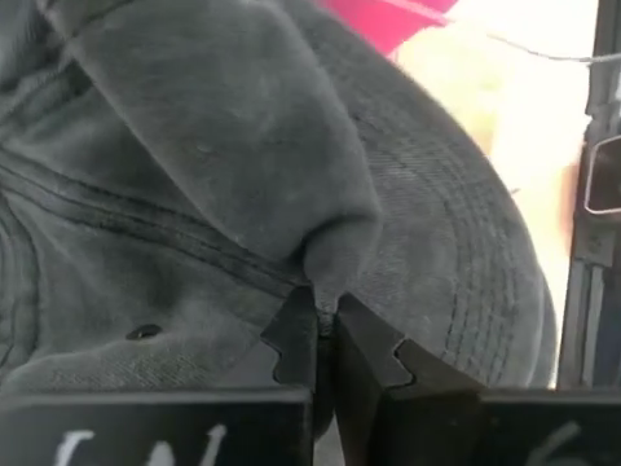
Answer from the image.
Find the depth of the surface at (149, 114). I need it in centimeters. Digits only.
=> 11.2
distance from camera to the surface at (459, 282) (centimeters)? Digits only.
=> 13.1
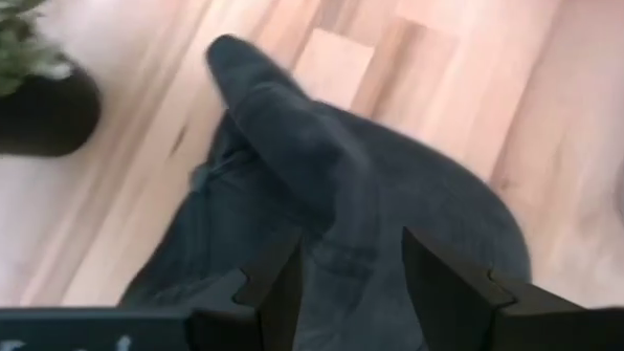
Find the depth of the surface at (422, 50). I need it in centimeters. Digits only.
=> 21.7
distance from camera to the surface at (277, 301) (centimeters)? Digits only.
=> 7.1
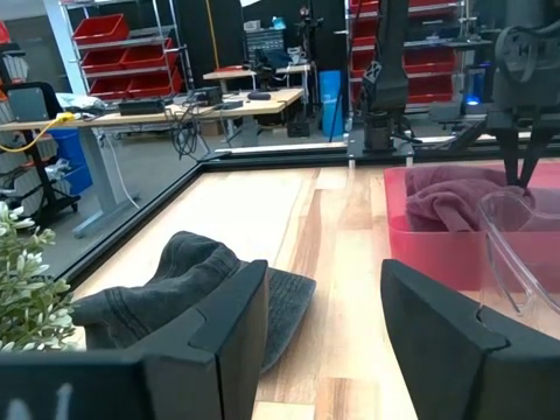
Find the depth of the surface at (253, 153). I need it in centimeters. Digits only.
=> 81.3
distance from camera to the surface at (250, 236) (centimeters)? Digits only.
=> 51.9
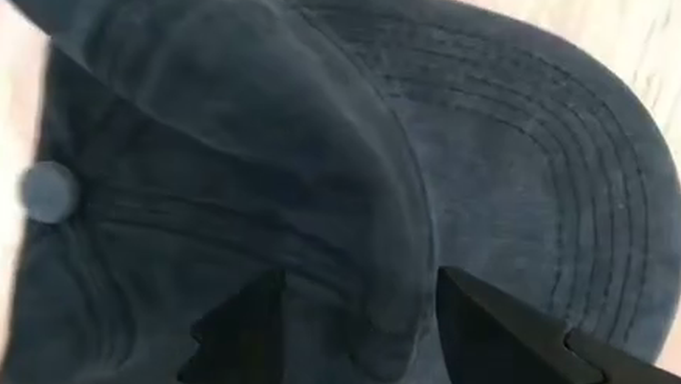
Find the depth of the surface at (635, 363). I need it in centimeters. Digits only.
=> 6.6
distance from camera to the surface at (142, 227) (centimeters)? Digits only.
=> 14.7
